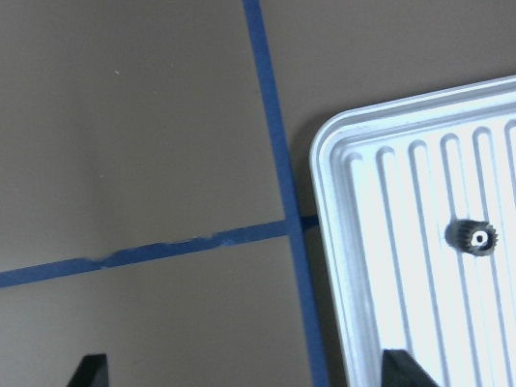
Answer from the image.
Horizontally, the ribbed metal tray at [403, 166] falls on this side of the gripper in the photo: right
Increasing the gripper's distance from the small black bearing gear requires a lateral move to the left.
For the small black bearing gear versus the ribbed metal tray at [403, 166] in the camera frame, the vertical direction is down.
